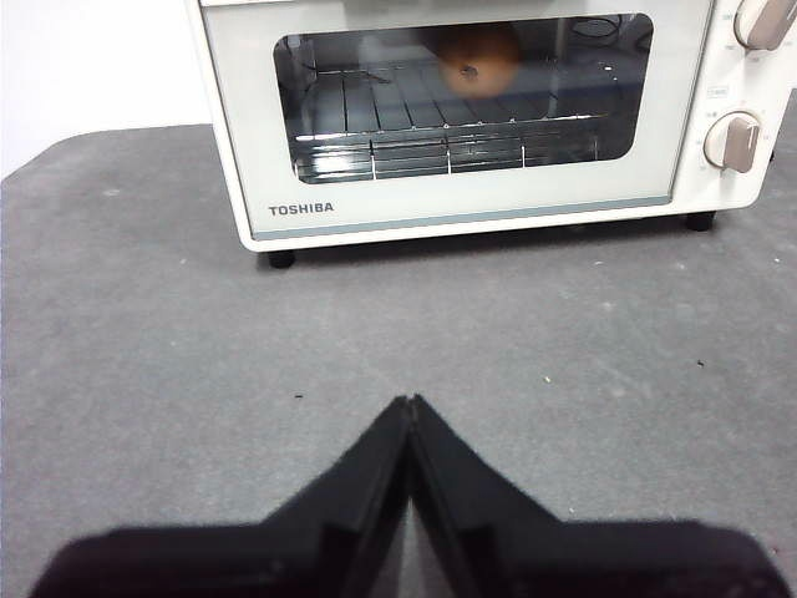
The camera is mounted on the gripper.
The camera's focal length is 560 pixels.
How far should the hand move laterally to line up with the oven? Answer: 6.9 cm right
How far is it, along the gripper's heading, from the fingertips to the oven? Answer: approx. 27.5 cm
How far vertically does the oven sit from the gripper's forward line, in the gripper's own frame? Answer: 4.1 cm up
